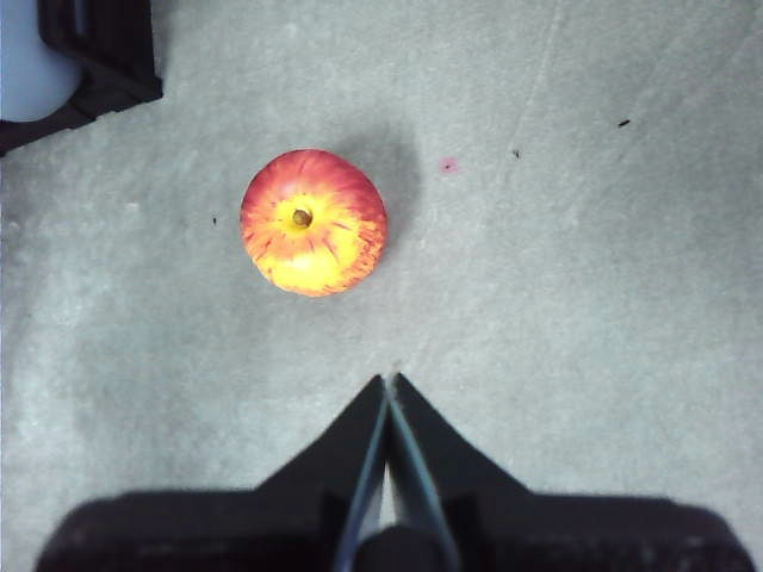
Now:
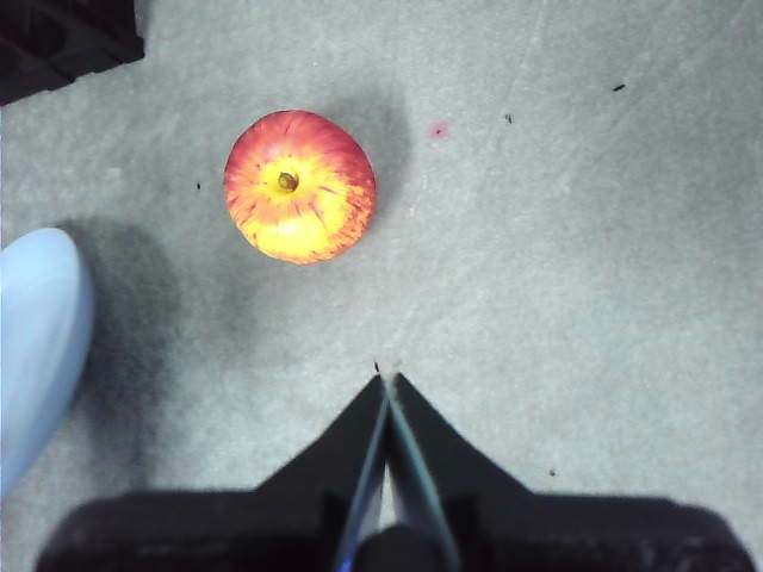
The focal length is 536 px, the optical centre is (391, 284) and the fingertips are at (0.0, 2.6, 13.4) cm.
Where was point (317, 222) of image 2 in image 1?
[330, 256]
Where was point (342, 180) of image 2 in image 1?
[355, 216]
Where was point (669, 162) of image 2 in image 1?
[676, 195]
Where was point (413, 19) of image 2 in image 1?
[421, 59]
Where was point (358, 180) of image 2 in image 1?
[370, 216]
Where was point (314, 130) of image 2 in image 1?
[327, 169]
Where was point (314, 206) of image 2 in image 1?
[327, 241]
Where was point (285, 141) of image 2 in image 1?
[299, 179]
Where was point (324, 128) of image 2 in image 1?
[337, 166]
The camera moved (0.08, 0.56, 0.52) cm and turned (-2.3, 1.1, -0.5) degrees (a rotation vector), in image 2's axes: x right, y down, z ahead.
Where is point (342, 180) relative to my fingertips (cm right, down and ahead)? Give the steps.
Match in image 1: (355, 216)
Lens distortion: small
With the camera's turn undone = (355, 216) rotated by (2.3, -1.1, 0.5) degrees = (345, 194)
Disparity in y = 194 − 180 = 14 px
Pixels from centre = 194 − 284 = -90 px
Depth = (focal length × move down − pixels from centre × move ahead) / disparity = (536 × 0.56 − (-90) × 0.52) / 14 = (300.16 − (-46.8)) / 14 = 346.96 / 14 = 24.8 cm
Right of the camera = (x − centre x) × depth / focal length = (342 − 391) × 24.8 / 536 = -2.3 cm
Down from the camera = (y − centre y) × depth / focal length = (180 − 284) × 24.8 / 536 = -4.8 cm
From the fingertips = (right, down, depth) − fingertips = (-2.3, -4.8, 24.8) − (0.0, 2.6, 13.4) = (-2.3, -7.4, 11.4) cm
Would closing now pinch that exact spot? no
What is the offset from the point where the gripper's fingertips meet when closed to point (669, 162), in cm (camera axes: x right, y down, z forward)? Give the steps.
Match in image 1: (676, 195)
Lens distortion: small
With the camera's turn undone = (676, 195) rotated by (2.3, -1.1, 0.5) degrees = (666, 176)
Disparity in y = 176 − 162 = 14 px
Pixels from centre = 176 − 284 = -108 px
Depth = (focal length × move down − pixels from centre × move ahead) / disparity = (536 × 0.56 − (-108) × 0.52) / 14 = (300.16 − (-56.16)) / 14 = 356.32 / 14 = 25.5 cm
Right of the camera = (x − centre x) × depth / focal length = (669 − 391) × 25.5 / 536 = 13.2 cm
Down from the camera = (y − centre y) × depth / focal length = (162 − 284) × 25.5 / 536 = -5.8 cm
From the fingertips = (right, down, depth) − fingertips = (13.2, -5.8, 25.5) − (0.0, 2.6, 13.4) = (13.2, -8.4, 12.1) cm
Would closing now pinch that exact spot? no
